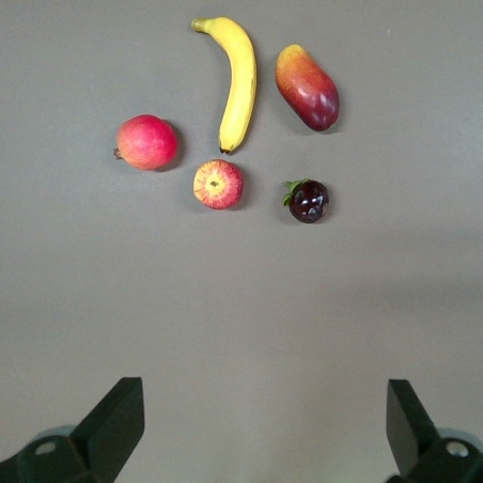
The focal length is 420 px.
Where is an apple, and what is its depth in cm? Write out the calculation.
Pixel: (218, 184)
Opposite edges: (195, 175), (240, 193)
Size in pixels = √((240 − 195)² + (193 − 175)²) = 48 px
True size ≈ 6.6 cm
Distance = focal length × true size ÷ size in pixels = 420 × 6.6 ÷ 48 = 57.8 cm
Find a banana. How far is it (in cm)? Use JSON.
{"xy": [236, 81], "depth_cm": 56.9}
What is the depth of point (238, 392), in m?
0.672
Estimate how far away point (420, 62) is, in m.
0.592
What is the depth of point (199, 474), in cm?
69.6
